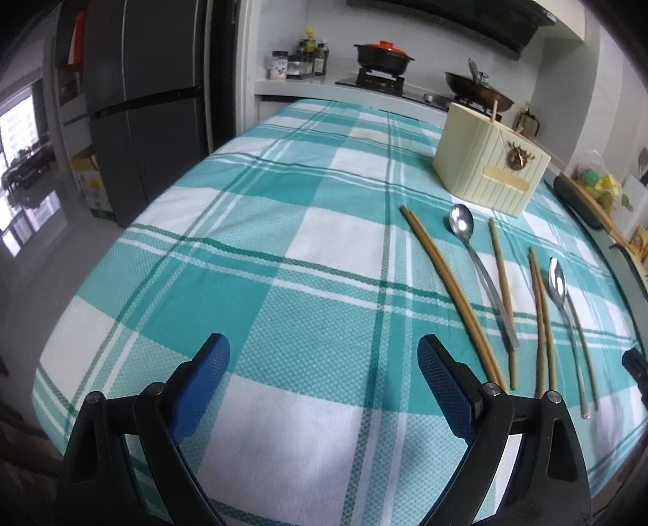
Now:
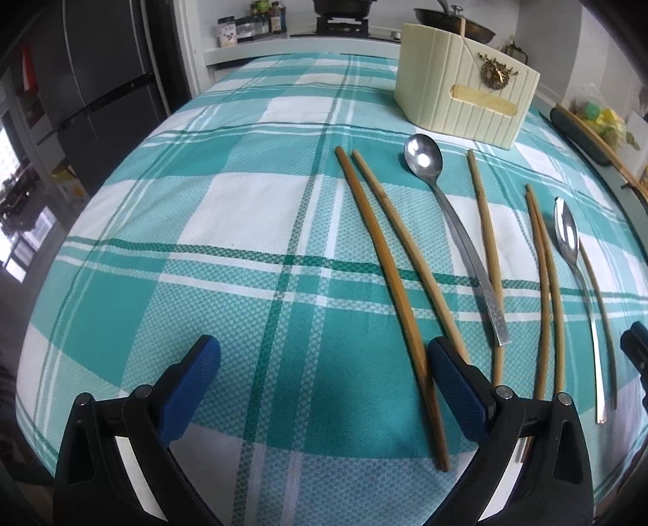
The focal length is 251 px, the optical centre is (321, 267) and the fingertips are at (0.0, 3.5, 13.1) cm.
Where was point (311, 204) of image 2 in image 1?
[391, 247]
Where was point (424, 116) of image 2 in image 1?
[459, 187]
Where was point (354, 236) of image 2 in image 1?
[422, 273]
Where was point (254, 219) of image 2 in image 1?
[351, 251]
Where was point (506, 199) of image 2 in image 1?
[515, 257]
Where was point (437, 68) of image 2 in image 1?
[476, 150]
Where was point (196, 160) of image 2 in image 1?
[283, 189]
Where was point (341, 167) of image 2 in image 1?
[408, 222]
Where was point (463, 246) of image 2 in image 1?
[488, 287]
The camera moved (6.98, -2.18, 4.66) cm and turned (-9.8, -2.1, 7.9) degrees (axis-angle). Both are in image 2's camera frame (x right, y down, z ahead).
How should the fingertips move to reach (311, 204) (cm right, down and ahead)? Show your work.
Match in image 1: (391, 247)
Lens distortion: small
With the camera's turn undone = (391, 247) rotated by (9.8, 2.1, -7.9) degrees = (397, 192)
Parallax in x = 397 - 311 = 86 px
Pixels from centre = 397 - 321 = 76 px
Depth = (focal length * move right - pixels from centre * move ahead) / parallax = (251 * 6.98 - 76 * 4.66) / 86 = (1751.98 - 354.16) / 86 = 1397.82 / 86 = 16.3 cm
Right of the camera = (x - centre x) * depth / focal length = (311 - 321) * 16.3 / 251 = -0.6 cm
Down from the camera = (y - centre y) * depth / focal length = (204 - 267) * 16.3 / 251 = -4.1 cm
From the fingertips = (right, down, depth) - fingertips = (-0.6, -4.1, 16.3) - (0.0, 3.5, 13.1) = (-0.6, -7.6, 3.2) cm
Between the fingers? no
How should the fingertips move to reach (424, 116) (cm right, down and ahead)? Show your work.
Match in image 1: (459, 187)
Lens distortion: too large to triangulate
Depth by eye ~ 21.9 cm
Right of the camera ~ 11.1 cm
Down from the camera ~ -16.4 cm
From the fingertips = (right, down, depth) - fingertips = (11.1, -16.4, 21.9) - (0.0, 3.5, 13.1) = (11.1, -19.9, 8.8) cm
Between the fingers? no
